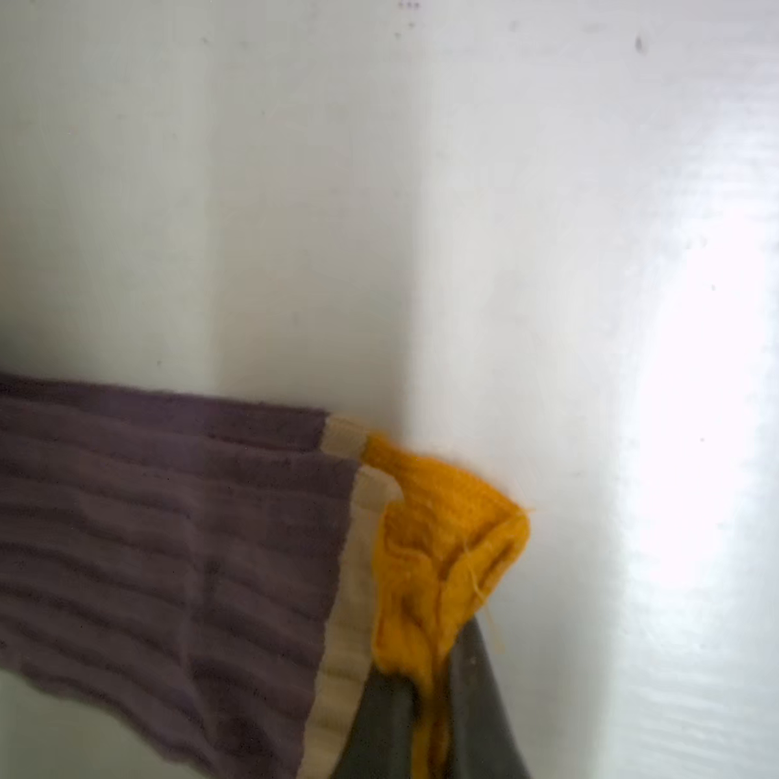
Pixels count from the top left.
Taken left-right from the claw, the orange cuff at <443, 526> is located 3 millimetres right.
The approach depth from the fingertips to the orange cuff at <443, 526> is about 5 millimetres.
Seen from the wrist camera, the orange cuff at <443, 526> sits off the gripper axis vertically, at 25 millimetres up.
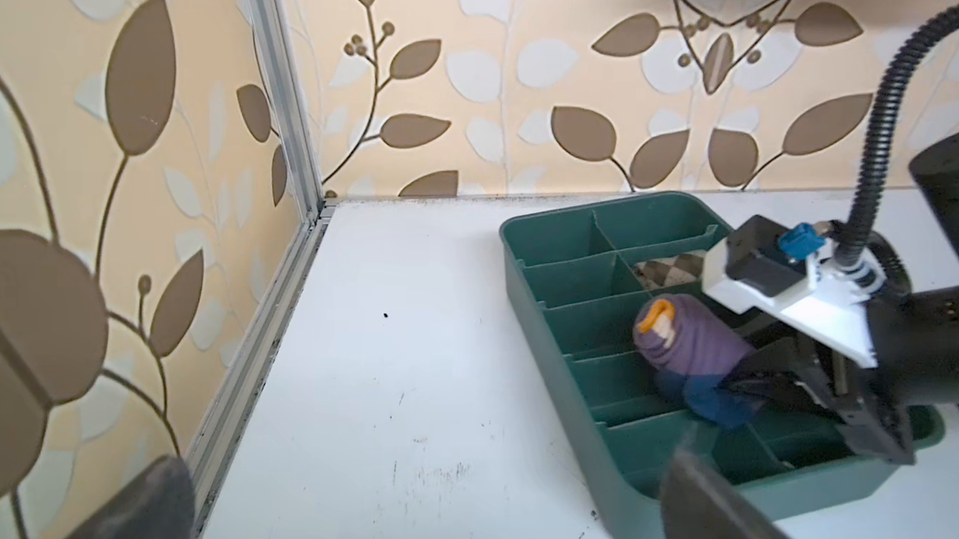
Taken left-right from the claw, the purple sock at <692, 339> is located 185 millimetres right.
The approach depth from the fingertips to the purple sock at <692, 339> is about 196 millimetres.
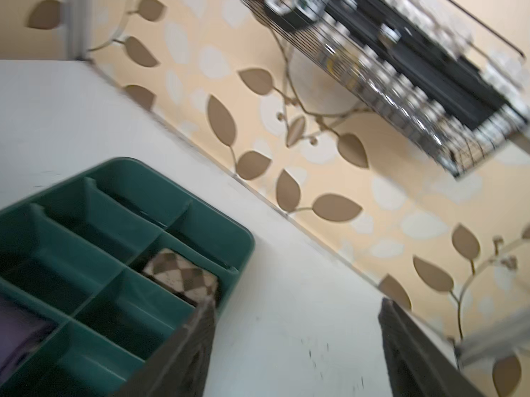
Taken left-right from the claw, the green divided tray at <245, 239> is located 74 millimetres left.
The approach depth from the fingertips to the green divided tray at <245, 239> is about 229 millimetres.
